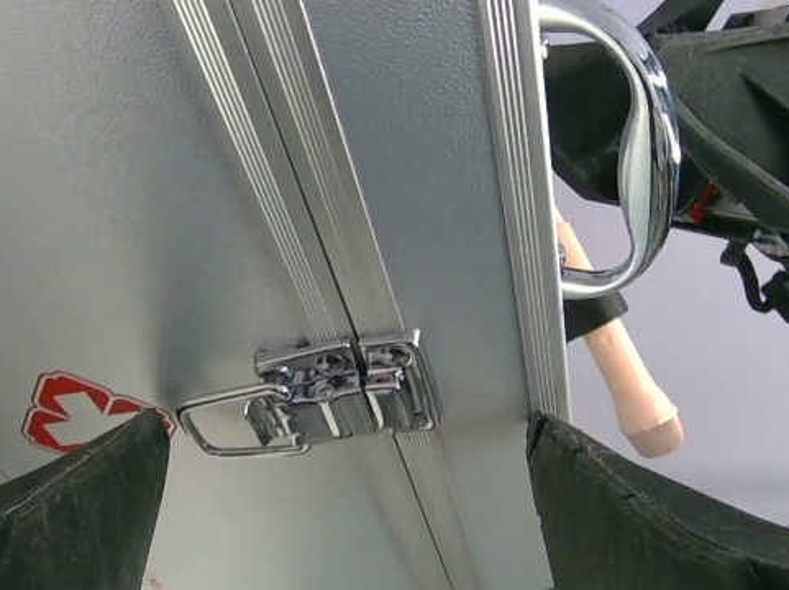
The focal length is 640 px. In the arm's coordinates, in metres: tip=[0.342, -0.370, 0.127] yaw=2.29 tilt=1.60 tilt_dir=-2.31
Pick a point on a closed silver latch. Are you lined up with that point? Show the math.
Closed silver latch: pixel (333, 394)
Spot straight below the gripper: (342, 429)
Gap right in the image: about -0.014 m
Gap up in the image: about -0.002 m
Image right, in the arm's axes = (cos(yaw), sin(yaw)) = (cos(2.29), sin(2.29)) = (-0.659, 0.752)
Image up, in the arm's axes = (-sin(yaw), cos(yaw)) = (-0.752, -0.659)
Move = gap right * image right + gap up * image up = -0.014 * (-0.659, 0.752) + (-0.002) * (-0.752, -0.659) = (0.011, -0.009) m
New position = tip + move = (0.342, -0.370) + (0.011, -0.009) = (0.353, -0.379) m
Length of the move = sqrt(0.011^2 + (-0.009)^2) = 0.014 m
Lined up (within 0.02 m)? 0.014 < 0.02, so yes
